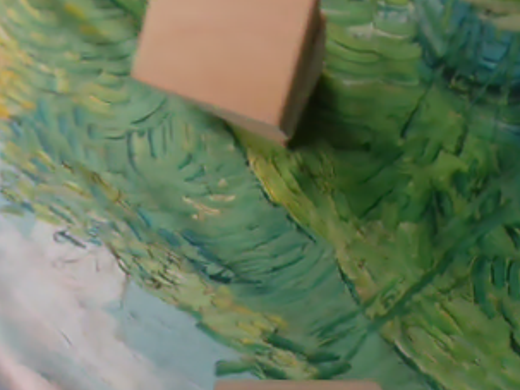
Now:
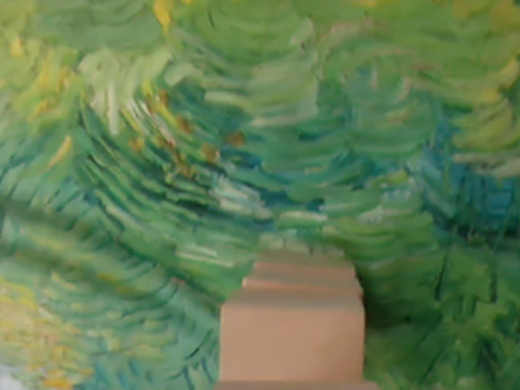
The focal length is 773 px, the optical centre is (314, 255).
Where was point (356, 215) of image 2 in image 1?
[345, 25]
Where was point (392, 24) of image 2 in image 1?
out of view
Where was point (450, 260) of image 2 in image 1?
[426, 100]
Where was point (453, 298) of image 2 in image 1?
[419, 139]
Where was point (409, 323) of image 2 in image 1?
[367, 152]
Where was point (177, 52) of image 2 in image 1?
out of view
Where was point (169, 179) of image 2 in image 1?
out of view
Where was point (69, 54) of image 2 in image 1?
out of view
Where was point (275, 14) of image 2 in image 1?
out of view
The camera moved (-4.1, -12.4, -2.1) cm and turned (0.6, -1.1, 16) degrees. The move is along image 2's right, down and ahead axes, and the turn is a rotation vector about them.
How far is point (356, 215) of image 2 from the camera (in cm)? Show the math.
In image 1: (345, 25)
Lens distortion: small
Without the rotation = (345, 25) rotated by (-0.6, 1.1, -16) degrees = (296, 32)
Parallax in y = 32 - 215 = -183 px
Pixels from centre = 32 - 255 = -223 px
Depth = (focal length * move down - pixels from centre * move ahead) / parallax = (773 * (-12.4) - (-223) * (-2.1)) / (-183) = (-9585.2 - 468.3) / (-183) = -10053.5 / (-183) = 54.9 cm
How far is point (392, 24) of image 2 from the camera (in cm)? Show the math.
In image 1: out of view, so can't triangulate
Depth by eye ~ 54.3 cm
